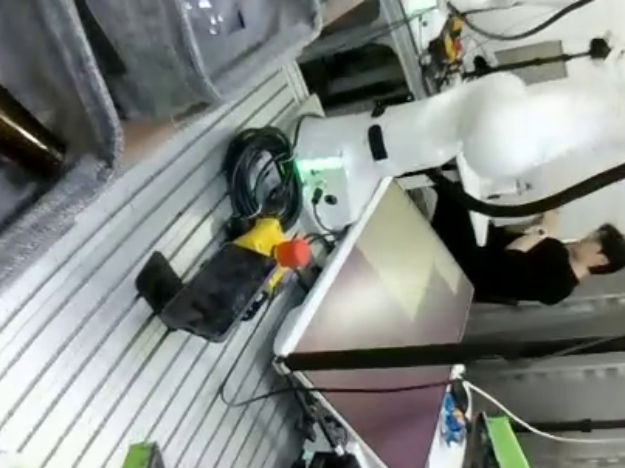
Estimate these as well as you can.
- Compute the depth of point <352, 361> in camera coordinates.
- Roughly 62.7 cm.
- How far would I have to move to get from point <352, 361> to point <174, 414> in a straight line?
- Roughly 21.8 cm in a straight line.
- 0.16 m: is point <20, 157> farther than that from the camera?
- yes
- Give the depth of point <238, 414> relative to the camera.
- Close to 72.3 cm.
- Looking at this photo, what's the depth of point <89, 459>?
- 49.8 cm from the camera.
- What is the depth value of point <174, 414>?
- About 61.8 cm.
